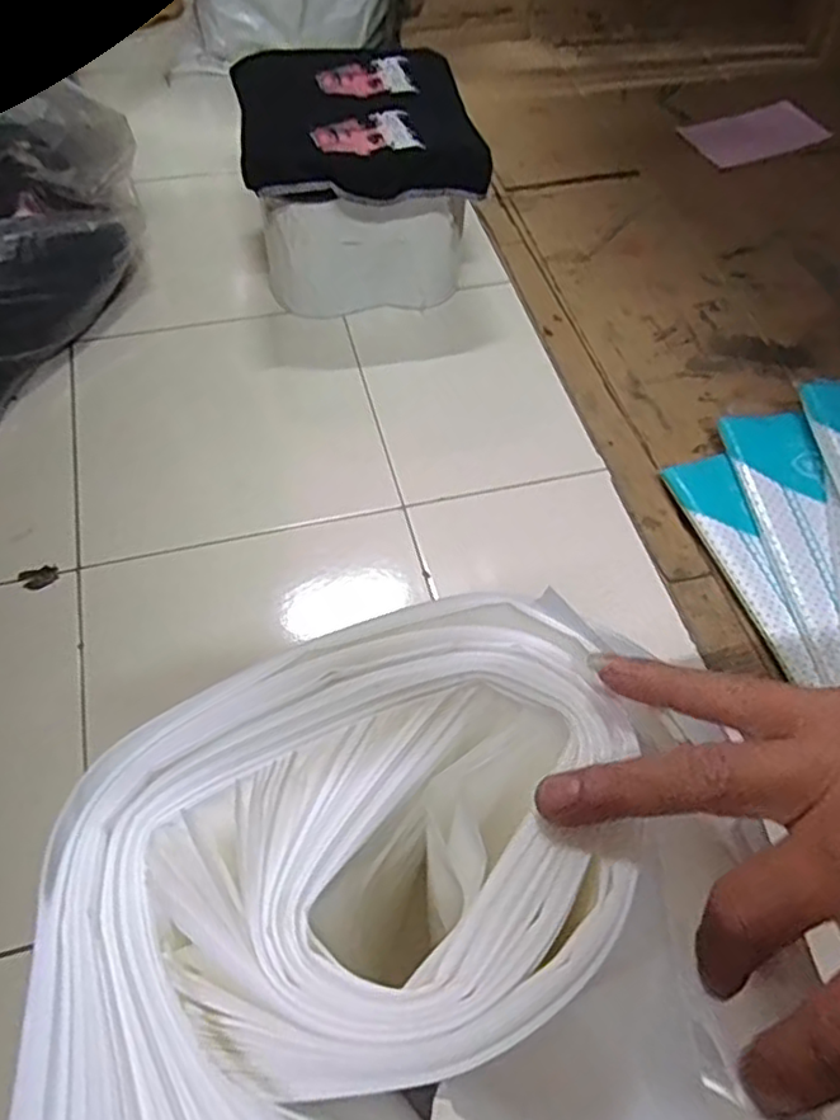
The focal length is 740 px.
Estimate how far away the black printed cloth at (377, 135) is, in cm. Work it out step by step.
Endpoints: (241, 151), (489, 148)
Physical size ~ 25.5 cm
Apparent size = sqrt((489 - 241)**2 + (151 - 148)**2) = 248 px
Depth = focal length * physical size / apparent size = 740 * 25.5 / 248 = 76.1 cm
